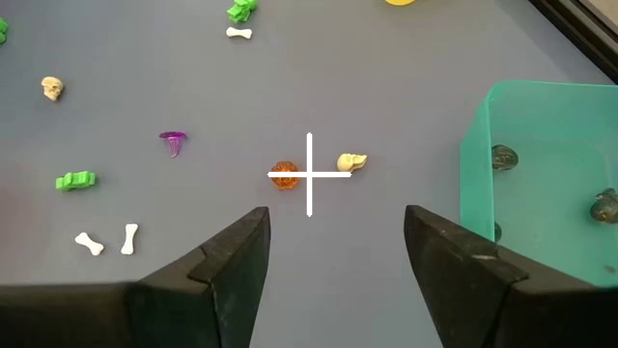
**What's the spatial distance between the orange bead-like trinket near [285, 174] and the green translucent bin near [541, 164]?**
20.4 cm

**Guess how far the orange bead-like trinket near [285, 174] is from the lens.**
25.8 cm

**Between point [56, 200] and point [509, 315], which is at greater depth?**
point [56, 200]

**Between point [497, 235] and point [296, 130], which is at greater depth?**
point [296, 130]

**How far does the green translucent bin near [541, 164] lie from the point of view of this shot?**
24.8 cm

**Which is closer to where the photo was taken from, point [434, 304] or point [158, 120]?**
point [434, 304]

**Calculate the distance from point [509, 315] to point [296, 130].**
23.3 cm

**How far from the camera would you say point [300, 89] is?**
29.1 cm

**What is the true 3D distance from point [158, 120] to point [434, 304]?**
28.5 cm

